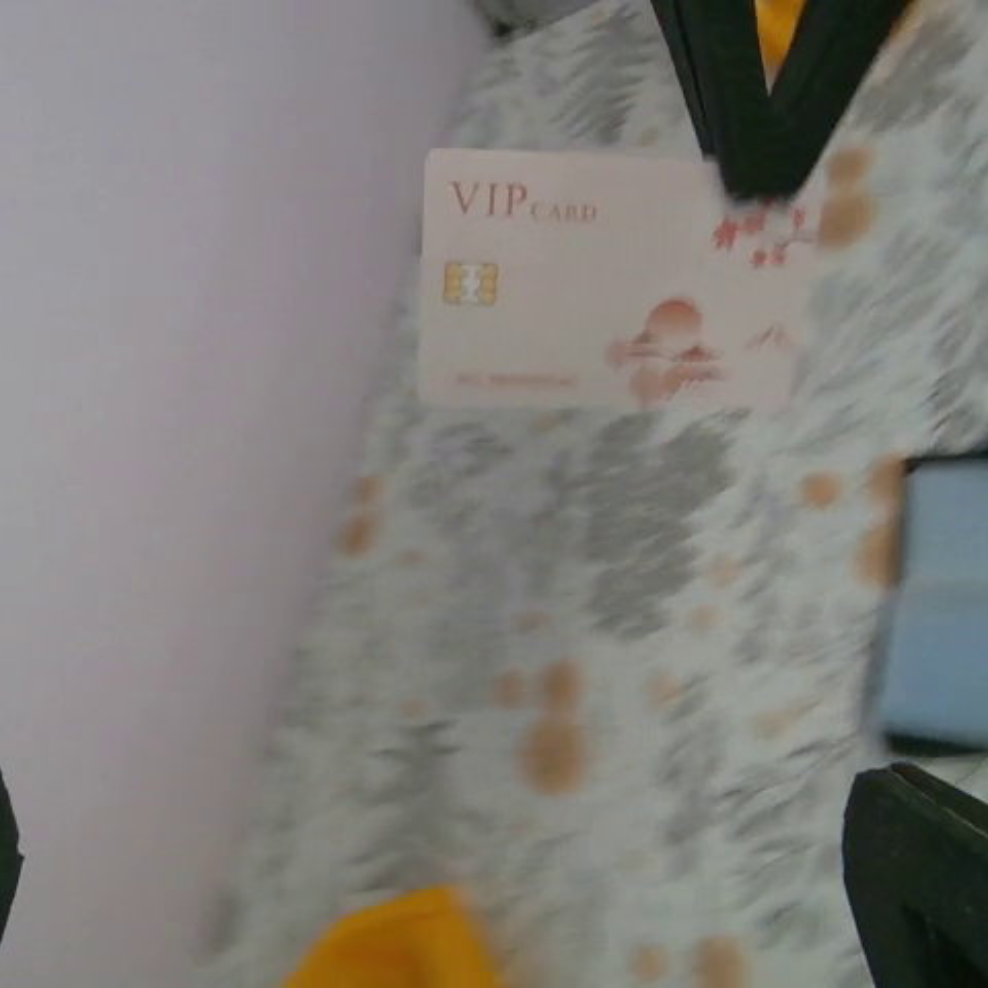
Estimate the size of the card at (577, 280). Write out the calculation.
Real size ≈ 8.4 cm
Edge pixels: (423, 277), (810, 286)
Size in the image = √((810 - 423)² + (286 - 277)²) = 387 px
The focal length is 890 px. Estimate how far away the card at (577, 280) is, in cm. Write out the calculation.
Distance = focal length × real size / size in the image = 890 × 8.4 / 387 = 19.3 cm
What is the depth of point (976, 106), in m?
0.501
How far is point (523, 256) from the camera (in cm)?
18.6
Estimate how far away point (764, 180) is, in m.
0.182
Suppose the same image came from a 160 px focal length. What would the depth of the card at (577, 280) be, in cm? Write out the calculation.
Distance = focal length × real size / size in the image = 160 × 8.4 / 387 = 3.5 cm
